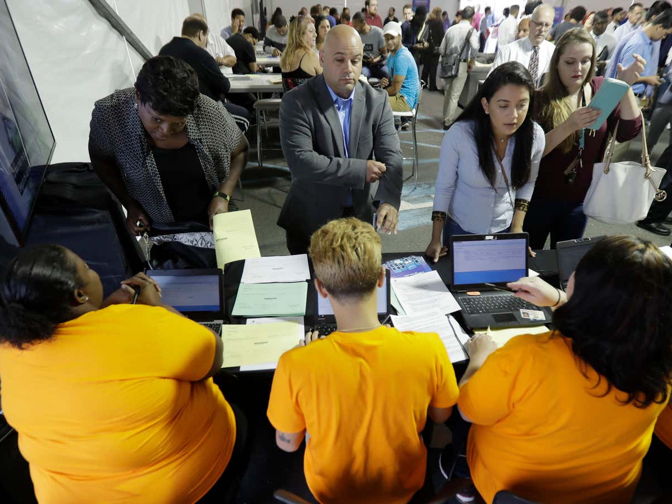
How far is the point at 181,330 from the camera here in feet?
3.65

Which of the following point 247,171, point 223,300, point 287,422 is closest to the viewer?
point 287,422

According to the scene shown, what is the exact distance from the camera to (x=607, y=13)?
20.6 ft

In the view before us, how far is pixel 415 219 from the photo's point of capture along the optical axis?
3685mm

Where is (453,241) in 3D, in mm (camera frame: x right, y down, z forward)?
(470, -44, 1583)

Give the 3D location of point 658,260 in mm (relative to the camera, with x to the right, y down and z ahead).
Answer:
(677, 17, 807)

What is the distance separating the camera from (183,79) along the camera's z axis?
1610 millimetres

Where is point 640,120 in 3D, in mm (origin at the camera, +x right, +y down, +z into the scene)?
(1518, -658, 1921)

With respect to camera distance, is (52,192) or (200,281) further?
(52,192)

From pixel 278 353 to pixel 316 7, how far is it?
802 cm

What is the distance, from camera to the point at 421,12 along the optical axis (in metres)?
8.39

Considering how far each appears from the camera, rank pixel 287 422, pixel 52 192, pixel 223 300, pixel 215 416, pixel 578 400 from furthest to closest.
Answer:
pixel 52 192, pixel 223 300, pixel 215 416, pixel 287 422, pixel 578 400

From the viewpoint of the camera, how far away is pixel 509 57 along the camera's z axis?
12.5 ft

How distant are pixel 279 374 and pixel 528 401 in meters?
0.58

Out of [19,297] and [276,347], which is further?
[276,347]

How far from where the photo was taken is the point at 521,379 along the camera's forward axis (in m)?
0.90

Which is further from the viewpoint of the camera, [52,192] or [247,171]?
[247,171]

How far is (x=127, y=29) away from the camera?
3819 mm

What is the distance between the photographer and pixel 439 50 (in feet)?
26.1

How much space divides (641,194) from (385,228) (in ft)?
4.11

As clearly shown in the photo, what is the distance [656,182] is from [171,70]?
222 cm

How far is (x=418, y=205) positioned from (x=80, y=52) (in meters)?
2.94

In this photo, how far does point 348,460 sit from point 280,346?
20.2 inches
